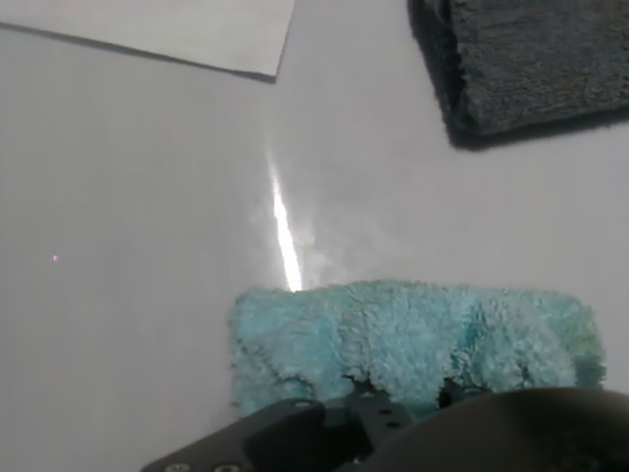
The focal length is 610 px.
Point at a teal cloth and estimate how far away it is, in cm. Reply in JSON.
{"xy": [399, 335], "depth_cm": 15.7}
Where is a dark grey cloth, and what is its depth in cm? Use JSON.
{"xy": [543, 59], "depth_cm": 21.4}
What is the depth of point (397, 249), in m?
0.24
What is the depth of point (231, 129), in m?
0.25
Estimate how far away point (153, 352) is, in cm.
23.2
